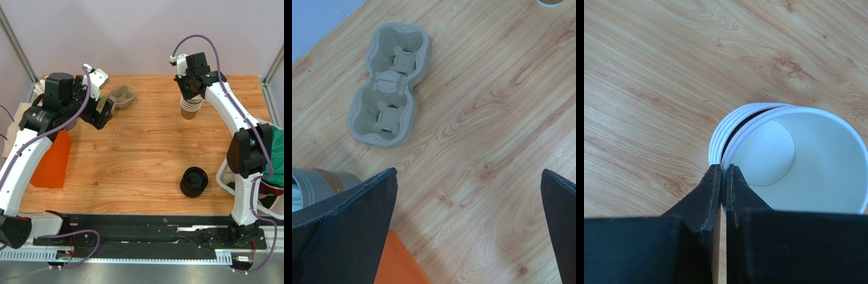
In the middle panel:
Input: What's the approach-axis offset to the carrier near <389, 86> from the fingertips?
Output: 260 millimeters
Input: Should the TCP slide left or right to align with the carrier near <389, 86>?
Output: Left
